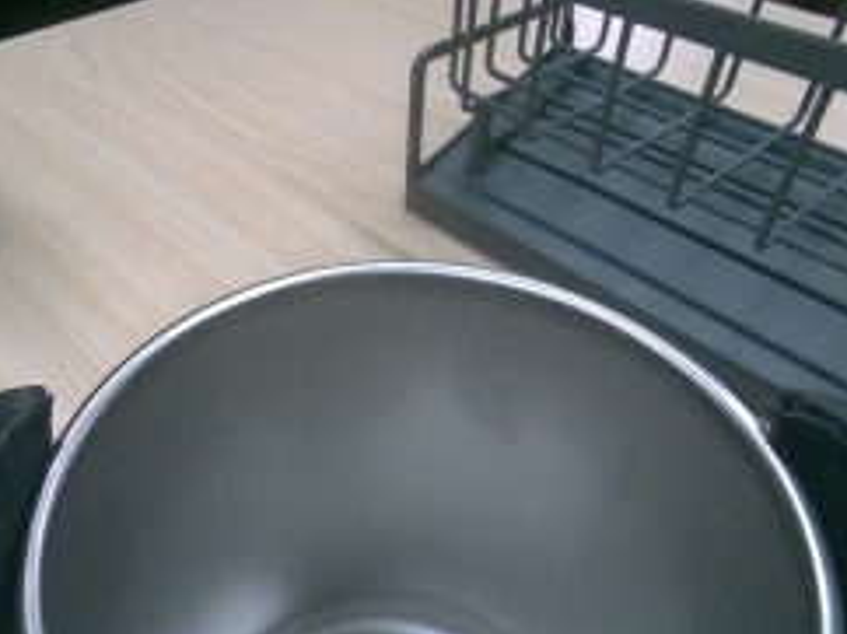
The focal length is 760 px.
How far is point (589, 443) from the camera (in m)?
0.095
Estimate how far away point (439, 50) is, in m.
0.268
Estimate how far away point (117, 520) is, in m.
0.085
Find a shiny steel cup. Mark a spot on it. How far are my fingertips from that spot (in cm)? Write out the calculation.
Where the fingertips would meet: at (395, 405), depth ~ 11.2 cm
Shiny steel cup: at (425, 555), depth ~ 11.2 cm
Forward = object depth - fingertip depth = 11.2 - 11.2 = 0.0 cm
Right of the fingertips ~ 0.5 cm
Down from the fingertips ~ 2.2 cm
Distance = sqrt(forward**2 + right**2 + down**2) = sqrt(0.0**2 + 0.5**2 + 2.2**2) = 2.3 cm
